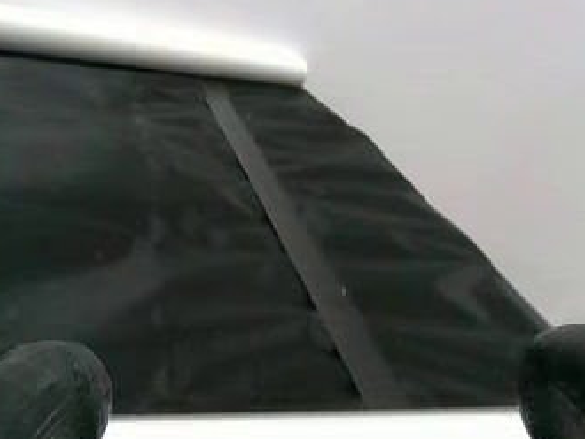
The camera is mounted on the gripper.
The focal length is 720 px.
Depth of the spot at x=210, y=330 from the viewer?
Answer:
roughly 25.7 centimetres
Depth to the spot at x=387, y=264, please.
Answer:
roughly 35.1 centimetres
Can you tell how far the spot at x=263, y=206 is from the camera?
Answer:
roughly 38.1 centimetres
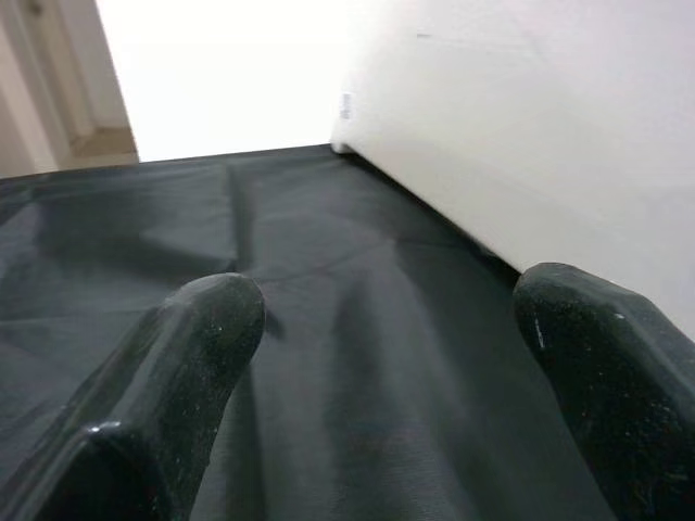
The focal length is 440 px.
Depth of the spot at x=65, y=363 from the viewer?
Answer:
roughly 23.9 centimetres
Depth to the spot at x=402, y=168, please.
Answer:
roughly 41.7 centimetres
Can you tell how far the spot at x=377, y=312 is from the camera?
Answer:
roughly 27.0 centimetres
